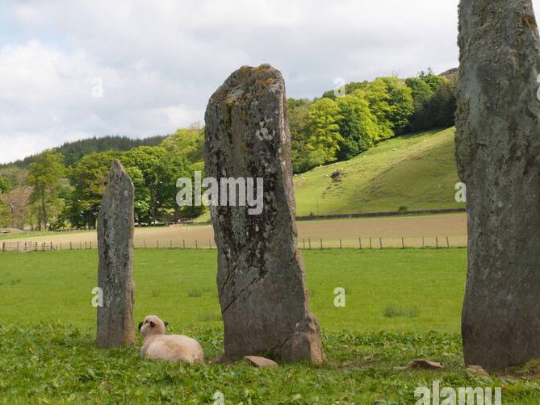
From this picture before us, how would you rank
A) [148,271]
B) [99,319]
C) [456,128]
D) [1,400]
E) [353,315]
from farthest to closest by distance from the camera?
[148,271] > [353,315] > [99,319] > [456,128] > [1,400]

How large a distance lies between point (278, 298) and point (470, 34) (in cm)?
690

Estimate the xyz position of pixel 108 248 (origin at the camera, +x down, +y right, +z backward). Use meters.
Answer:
(1.28, -4.45, -21.63)

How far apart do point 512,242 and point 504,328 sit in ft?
5.44

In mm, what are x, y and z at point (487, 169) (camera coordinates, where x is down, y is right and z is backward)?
(-624, 4203, -15699)

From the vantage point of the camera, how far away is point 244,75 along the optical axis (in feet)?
63.7

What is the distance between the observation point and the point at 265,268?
17864 mm

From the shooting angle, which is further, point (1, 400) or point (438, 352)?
point (438, 352)

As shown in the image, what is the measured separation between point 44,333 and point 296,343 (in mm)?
11428

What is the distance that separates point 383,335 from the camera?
2288 cm

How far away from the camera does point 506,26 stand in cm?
1603

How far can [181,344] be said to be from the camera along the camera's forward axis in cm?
1785

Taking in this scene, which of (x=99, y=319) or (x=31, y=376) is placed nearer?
(x=31, y=376)

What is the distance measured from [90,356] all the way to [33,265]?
159 feet

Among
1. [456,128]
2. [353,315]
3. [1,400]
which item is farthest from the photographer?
[353,315]

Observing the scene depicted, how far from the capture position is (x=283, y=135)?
61.3ft

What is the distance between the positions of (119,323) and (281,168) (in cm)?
687

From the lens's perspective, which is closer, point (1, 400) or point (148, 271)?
point (1, 400)

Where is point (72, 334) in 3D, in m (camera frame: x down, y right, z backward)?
(4.26, -6.39, -25.18)

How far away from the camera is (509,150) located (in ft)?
51.0

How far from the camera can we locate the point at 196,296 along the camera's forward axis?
131 ft

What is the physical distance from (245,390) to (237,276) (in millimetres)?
4789

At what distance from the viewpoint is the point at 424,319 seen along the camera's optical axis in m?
29.6
